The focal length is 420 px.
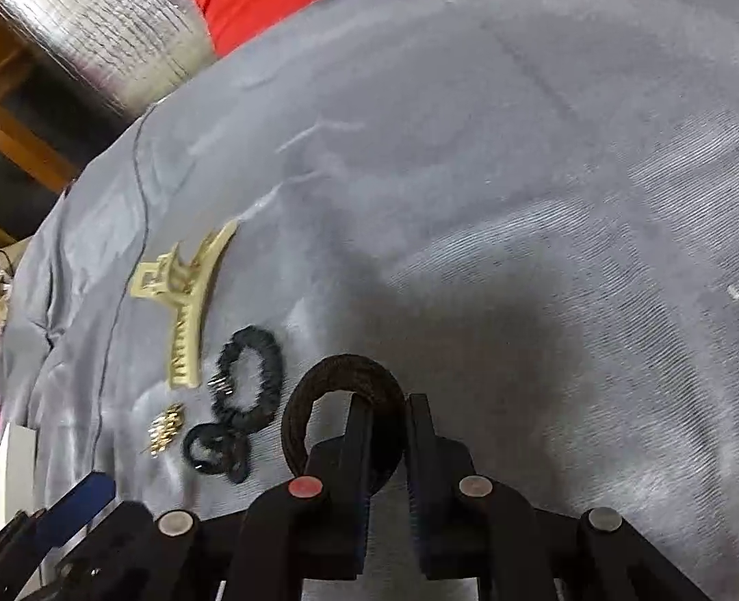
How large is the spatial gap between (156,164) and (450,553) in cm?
55.3

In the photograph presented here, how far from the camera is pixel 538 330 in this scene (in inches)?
5.53

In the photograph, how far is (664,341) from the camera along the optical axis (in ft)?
0.374

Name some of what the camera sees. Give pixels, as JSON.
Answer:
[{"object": "dark brown braided hair ring", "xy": [345, 380]}]

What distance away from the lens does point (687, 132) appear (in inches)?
5.37

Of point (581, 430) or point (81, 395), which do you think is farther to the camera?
point (81, 395)

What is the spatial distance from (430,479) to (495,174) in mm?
147

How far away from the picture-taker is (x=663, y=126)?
0.475ft

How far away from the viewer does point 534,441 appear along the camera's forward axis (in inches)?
4.85

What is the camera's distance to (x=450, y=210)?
0.187 metres

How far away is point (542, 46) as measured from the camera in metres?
0.208

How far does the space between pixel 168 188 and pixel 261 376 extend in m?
0.372

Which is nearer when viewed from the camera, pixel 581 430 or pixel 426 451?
pixel 426 451

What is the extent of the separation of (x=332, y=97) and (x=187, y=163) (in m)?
0.250

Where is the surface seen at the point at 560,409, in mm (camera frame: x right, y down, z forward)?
(62, 36, 124)

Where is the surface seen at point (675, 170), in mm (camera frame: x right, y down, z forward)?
(127, -54, 135)

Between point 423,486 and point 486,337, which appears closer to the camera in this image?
point 423,486

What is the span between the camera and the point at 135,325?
343mm
